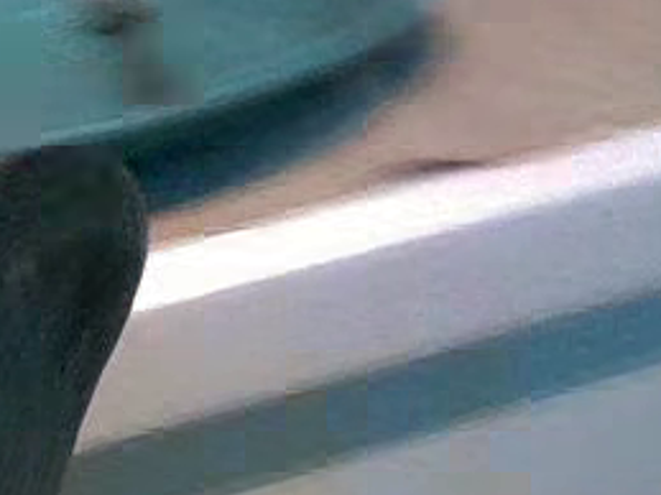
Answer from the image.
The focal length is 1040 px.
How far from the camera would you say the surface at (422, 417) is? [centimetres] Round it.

roughly 29 cm

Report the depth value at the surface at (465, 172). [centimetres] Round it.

roughly 27 cm

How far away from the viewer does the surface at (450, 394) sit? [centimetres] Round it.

roughly 29 cm

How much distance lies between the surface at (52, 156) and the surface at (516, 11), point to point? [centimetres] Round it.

roughly 30 cm

